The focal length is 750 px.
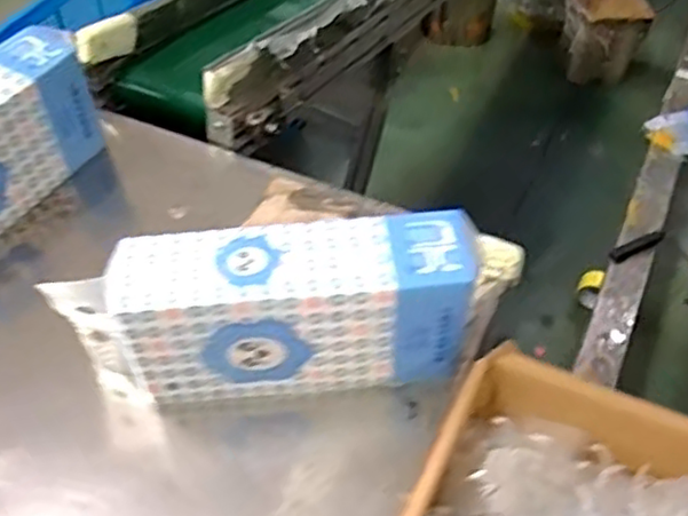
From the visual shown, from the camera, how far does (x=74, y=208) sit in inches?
39.44

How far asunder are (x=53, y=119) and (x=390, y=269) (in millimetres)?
529

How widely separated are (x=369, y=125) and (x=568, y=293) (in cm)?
89.9

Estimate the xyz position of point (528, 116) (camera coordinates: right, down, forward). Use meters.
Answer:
(0.659, -0.508, 2.690)

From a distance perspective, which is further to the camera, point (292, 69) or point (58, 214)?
point (292, 69)

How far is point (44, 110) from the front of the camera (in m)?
0.920

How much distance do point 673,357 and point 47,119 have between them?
185.2cm

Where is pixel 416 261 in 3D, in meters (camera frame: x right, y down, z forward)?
(0.066, 0.003, 0.682)

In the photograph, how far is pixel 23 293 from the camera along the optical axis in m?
0.956

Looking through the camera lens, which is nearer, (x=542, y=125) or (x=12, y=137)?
(x=12, y=137)

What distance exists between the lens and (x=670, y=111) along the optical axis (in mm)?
2540

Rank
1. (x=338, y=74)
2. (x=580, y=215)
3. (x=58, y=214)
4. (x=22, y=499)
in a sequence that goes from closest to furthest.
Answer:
1. (x=22, y=499)
2. (x=58, y=214)
3. (x=338, y=74)
4. (x=580, y=215)

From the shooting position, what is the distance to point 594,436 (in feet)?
2.336

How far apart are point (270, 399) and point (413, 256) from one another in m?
0.229

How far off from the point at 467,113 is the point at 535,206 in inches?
17.80

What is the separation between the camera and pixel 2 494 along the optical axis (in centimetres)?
72.5

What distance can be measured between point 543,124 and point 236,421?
7.059 feet

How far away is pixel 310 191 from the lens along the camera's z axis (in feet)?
3.234

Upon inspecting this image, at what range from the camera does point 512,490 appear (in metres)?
0.679

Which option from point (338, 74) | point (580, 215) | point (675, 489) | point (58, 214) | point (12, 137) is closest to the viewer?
point (675, 489)

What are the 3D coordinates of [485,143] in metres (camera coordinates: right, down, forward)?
(0.508, -0.410, 2.687)

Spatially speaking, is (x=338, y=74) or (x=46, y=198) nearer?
(x=46, y=198)

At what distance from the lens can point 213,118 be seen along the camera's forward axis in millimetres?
1027
